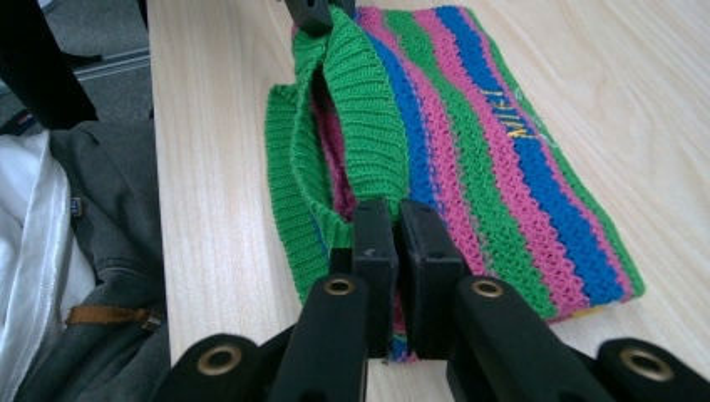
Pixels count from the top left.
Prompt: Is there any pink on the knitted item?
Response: Yes, it has pink stripes.

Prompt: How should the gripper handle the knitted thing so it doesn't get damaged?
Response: Pinch gently, don't snag the yarn.

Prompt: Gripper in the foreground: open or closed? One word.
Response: Closed

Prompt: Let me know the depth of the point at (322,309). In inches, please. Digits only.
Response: 2.4

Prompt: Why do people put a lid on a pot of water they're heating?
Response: So it boils faster.

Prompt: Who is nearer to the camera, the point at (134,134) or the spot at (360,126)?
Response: spot at (360,126)

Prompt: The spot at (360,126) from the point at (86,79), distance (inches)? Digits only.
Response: 51.7

